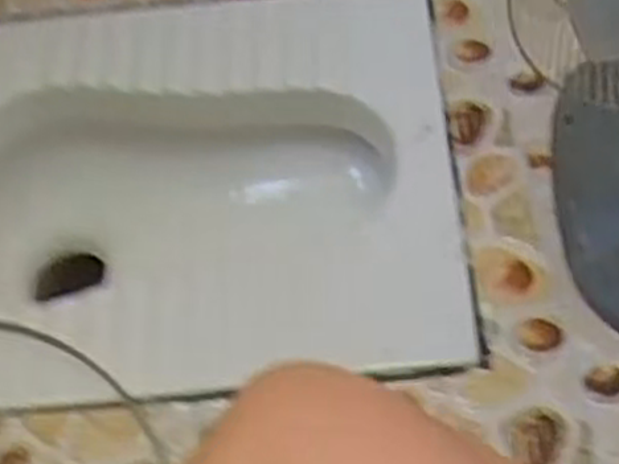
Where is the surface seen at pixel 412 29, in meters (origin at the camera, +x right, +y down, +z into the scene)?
(0.109, -0.216, 1.075)

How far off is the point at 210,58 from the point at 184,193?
17.8 cm

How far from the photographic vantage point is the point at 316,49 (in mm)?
1106

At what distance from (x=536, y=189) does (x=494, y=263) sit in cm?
8.3

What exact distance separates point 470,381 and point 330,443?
378 mm

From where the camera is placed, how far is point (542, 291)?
0.841 meters

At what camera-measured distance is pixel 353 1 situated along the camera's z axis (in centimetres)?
104.9

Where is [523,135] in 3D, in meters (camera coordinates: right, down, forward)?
(0.193, -0.087, 0.913)

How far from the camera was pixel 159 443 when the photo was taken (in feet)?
2.675

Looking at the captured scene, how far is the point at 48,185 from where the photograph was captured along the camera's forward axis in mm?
1089

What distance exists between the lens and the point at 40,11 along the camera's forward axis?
3.602 ft

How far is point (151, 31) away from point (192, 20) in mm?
47

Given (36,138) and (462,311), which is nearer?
(462,311)

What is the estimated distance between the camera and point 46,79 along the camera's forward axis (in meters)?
1.058

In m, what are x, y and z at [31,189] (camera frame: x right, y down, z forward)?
(-0.287, -0.045, 1.087)

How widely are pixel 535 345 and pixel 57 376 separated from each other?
1.260 feet

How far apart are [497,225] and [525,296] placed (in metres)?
0.073

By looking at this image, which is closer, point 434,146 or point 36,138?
point 434,146

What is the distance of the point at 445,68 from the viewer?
96.9 cm

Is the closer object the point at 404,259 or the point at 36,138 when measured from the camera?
the point at 404,259

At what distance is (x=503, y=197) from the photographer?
0.891 metres
